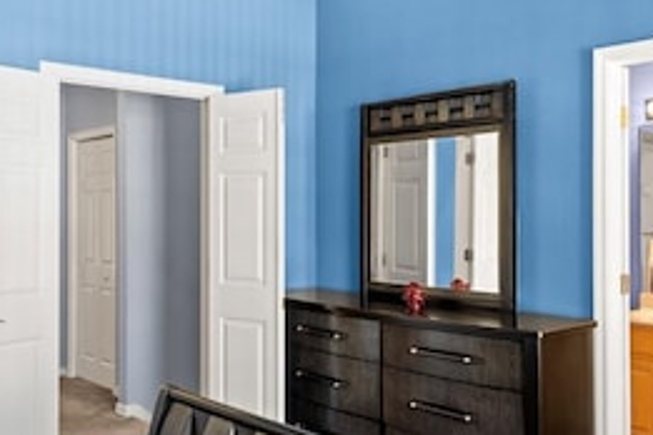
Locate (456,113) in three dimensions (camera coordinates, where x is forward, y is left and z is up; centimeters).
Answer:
(413, -64, 52)

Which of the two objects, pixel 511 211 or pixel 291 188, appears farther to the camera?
pixel 291 188

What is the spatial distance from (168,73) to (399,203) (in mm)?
1380

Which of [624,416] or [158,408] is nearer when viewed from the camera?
[158,408]

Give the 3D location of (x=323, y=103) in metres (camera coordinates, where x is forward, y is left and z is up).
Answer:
(4.77, 0.02, 0.67)

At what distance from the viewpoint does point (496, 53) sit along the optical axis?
402 cm

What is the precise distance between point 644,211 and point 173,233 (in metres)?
2.95

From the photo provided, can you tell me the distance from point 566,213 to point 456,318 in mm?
691

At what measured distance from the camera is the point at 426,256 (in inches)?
167

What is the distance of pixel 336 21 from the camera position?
471cm

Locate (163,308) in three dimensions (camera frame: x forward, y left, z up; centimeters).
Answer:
(559, 112, -62)

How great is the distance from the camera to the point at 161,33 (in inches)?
159

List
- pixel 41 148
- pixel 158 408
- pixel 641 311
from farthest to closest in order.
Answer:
pixel 641 311 → pixel 41 148 → pixel 158 408

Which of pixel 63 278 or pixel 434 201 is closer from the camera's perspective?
pixel 434 201

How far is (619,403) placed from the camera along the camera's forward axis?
3724 millimetres

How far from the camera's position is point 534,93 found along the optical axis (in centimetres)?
389

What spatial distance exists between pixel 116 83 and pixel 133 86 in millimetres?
105

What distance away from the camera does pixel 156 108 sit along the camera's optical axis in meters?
5.55

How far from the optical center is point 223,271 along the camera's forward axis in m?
4.28

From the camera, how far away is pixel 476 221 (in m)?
4.08

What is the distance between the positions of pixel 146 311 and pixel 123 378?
1.59 feet

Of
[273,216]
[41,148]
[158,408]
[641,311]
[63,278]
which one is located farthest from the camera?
[63,278]

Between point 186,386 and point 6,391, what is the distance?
1.97 metres
